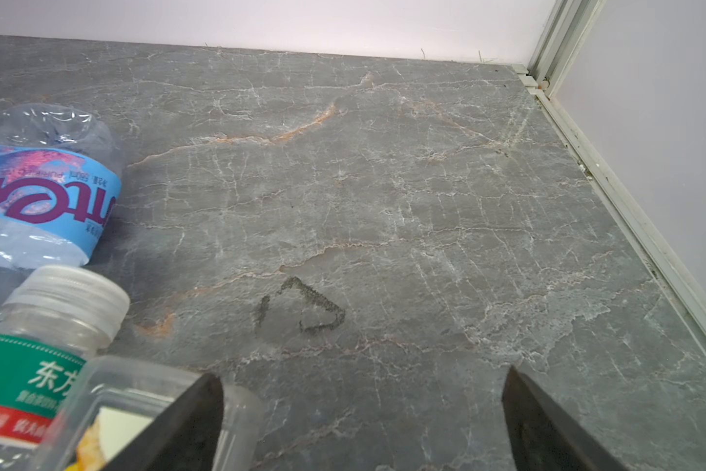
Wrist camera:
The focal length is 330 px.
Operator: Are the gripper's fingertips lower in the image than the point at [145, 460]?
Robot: No.
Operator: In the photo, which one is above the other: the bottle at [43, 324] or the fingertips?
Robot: In the photo, the bottle at [43, 324] is above the fingertips.
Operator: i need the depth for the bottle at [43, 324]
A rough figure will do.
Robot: Estimated at 135 millimeters.
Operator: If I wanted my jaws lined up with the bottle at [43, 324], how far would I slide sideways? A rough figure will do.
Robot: Best guess: 131 millimeters left.
